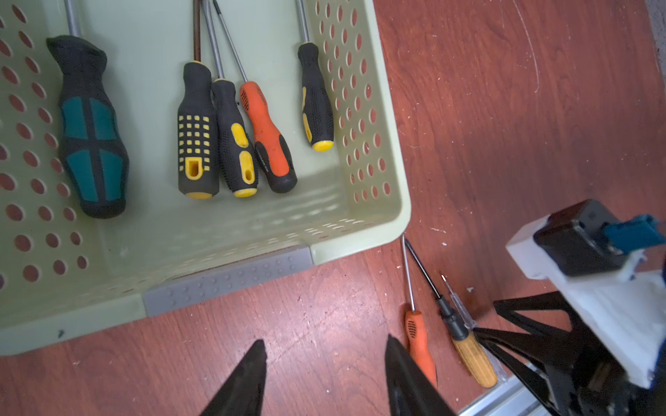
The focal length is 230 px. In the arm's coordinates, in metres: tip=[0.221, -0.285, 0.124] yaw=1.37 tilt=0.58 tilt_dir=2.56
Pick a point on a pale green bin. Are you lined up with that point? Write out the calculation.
Pale green bin: at (227, 241)
Going straight down, the gripper lands at: (295, 283)
Error right in the image ≈ -0.056 m
Error up in the image ≈ 0.035 m
Image right, in the arm's axes = (cos(yaw), sin(yaw)) = (cos(1.37), sin(1.37)) = (0.199, 0.980)
Image up, in the arm's axes = (-sin(yaw), cos(yaw)) = (-0.980, 0.199)
Move = error right · image right + error up · image up = -0.056 · (0.199, 0.980) + 0.035 · (-0.980, 0.199) = (-0.045, -0.048) m
New position = tip + move = (0.221, -0.285) + (-0.045, -0.048) = (0.176, -0.333) m
Length of the move = √((-0.045)² + (-0.048)²) = 0.066 m
Lined up (within 0.02 m)? 0.066 ≥ 0.02, so no
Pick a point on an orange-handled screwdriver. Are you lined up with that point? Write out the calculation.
Orange-handled screwdriver: at (415, 325)
Going straight down, the gripper lands at: (295, 283)
Error right in the image ≈ 0.111 m
Error up in the image ≈ -0.041 m
Image right, in the arm's axes = (cos(yaw), sin(yaw)) = (cos(1.37), sin(1.37)) = (0.199, 0.980)
Image up, in the arm's axes = (-sin(yaw), cos(yaw)) = (-0.980, 0.199)
Move = error right · image right + error up · image up = 0.111 · (0.199, 0.980) + (-0.041) · (-0.980, 0.199) = (0.062, 0.101) m
New position = tip + move = (0.221, -0.285) + (0.062, 0.101) = (0.283, -0.184) m
Length of the move = √(0.062² + 0.101²) = 0.119 m
Lined up (within 0.02 m)? 0.119 ≥ 0.02, so no
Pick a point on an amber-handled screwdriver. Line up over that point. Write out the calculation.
Amber-handled screwdriver: at (468, 347)
Going straight down, the gripper lands at: (295, 283)
Error right in the image ≈ 0.167 m
Error up in the image ≈ -0.065 m
Image right, in the arm's axes = (cos(yaw), sin(yaw)) = (cos(1.37), sin(1.37)) = (0.199, 0.980)
Image up, in the arm's axes = (-sin(yaw), cos(yaw)) = (-0.980, 0.199)
Move = error right · image right + error up · image up = 0.167 · (0.199, 0.980) + (-0.065) · (-0.980, 0.199) = (0.097, 0.151) m
New position = tip + move = (0.221, -0.285) + (0.097, 0.151) = (0.318, -0.134) m
Length of the move = √(0.097² + 0.151²) = 0.179 m
Already lined up (within 0.02 m)? 0.179 ≥ 0.02, so no
